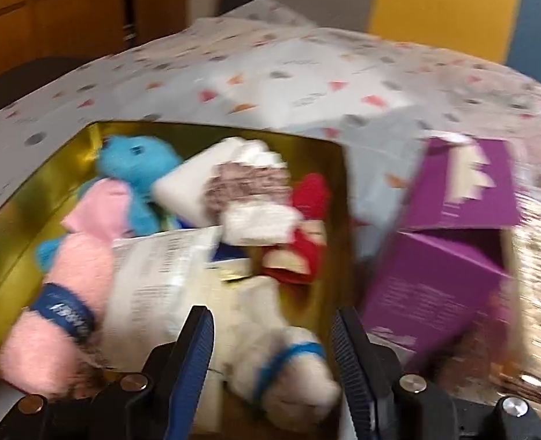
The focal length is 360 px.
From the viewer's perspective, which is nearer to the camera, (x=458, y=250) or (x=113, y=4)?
(x=458, y=250)

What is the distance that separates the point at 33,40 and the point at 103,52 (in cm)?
30.3

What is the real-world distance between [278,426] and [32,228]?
0.268m

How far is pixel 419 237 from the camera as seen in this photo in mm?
148

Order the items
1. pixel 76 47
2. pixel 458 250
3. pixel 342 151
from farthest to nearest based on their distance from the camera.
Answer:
pixel 76 47
pixel 342 151
pixel 458 250

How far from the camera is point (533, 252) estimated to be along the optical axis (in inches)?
6.62

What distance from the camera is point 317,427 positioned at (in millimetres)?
154

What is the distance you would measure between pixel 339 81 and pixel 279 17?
0.534m

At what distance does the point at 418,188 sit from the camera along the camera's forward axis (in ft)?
0.565

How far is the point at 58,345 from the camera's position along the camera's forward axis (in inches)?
6.84

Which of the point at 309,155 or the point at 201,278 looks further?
the point at 309,155

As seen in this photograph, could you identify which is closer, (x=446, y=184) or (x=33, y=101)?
(x=446, y=184)

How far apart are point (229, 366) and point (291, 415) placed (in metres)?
0.049

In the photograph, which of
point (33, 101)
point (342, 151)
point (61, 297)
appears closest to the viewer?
point (61, 297)

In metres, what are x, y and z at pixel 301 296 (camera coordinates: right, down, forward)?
(0.022, 0.055, 0.252)

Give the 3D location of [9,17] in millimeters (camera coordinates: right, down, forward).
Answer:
(-741, -575, 679)

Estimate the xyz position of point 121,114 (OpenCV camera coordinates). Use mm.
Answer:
(-210, -147, 453)

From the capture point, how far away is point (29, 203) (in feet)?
0.875

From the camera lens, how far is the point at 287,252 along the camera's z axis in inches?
9.40

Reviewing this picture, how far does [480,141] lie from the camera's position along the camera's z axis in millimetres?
188

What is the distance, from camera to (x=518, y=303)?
0.145m

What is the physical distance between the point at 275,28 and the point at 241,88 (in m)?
0.430

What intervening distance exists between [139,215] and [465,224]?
22.8cm
